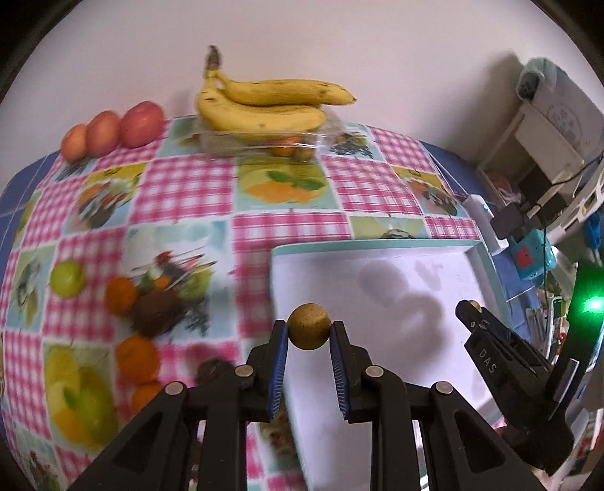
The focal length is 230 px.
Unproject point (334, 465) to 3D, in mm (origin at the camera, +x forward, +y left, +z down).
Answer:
(139, -24, 166)

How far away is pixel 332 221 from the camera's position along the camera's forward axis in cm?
24.4

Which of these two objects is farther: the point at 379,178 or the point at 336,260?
the point at 379,178

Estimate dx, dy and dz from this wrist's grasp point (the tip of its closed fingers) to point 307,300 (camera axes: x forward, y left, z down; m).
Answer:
(0.071, -0.002, -0.004)

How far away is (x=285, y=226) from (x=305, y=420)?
0.180 meters

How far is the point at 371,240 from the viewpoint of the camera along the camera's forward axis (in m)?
0.213

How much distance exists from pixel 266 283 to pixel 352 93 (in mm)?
374

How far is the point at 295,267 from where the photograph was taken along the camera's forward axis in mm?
212

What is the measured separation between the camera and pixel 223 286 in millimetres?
196

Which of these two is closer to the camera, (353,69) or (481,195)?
(353,69)

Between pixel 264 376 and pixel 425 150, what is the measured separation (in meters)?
0.510

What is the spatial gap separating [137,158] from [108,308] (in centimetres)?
23.1

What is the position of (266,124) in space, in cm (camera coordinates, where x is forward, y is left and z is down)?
(22.6, 4.4, -16.1)

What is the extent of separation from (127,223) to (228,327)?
0.165 meters

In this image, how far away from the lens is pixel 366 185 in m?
0.289

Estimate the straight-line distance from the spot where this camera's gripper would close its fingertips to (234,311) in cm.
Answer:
8.4

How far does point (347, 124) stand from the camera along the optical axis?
0.371 meters

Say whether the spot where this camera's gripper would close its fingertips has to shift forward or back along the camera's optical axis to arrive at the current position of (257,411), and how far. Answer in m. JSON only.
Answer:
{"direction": "back", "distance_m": 0.068}

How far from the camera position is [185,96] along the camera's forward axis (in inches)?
11.05

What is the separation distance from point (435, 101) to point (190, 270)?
0.540m

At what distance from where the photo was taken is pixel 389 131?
400mm

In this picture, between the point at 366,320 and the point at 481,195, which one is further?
the point at 481,195

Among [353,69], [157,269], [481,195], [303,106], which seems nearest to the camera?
[157,269]

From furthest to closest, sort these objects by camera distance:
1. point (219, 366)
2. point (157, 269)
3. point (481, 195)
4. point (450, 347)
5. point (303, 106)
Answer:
point (481, 195) > point (303, 106) > point (450, 347) > point (157, 269) > point (219, 366)

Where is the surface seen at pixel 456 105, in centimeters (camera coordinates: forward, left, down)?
(34.6, -34.0, -36.1)

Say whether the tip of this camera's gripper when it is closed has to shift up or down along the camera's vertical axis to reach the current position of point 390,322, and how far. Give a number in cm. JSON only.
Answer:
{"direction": "down", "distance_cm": 2.0}

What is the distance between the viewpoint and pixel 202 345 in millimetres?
169
